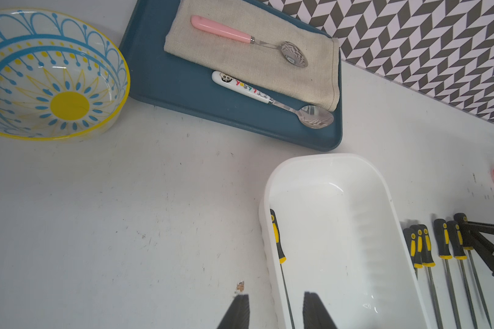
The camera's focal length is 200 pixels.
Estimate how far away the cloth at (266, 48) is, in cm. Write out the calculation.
True size ≈ 27.5 cm
Edge pixels: (176, 14), (337, 76)
Size in pixels = √((337 − 176)² + (76 − 14)²) = 173 px
Depth = focal length × true size / size in pixels = 200 × 27.5 / 173 = 31.8 cm
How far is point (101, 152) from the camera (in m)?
0.235
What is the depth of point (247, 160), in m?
0.289
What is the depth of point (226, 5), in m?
0.326
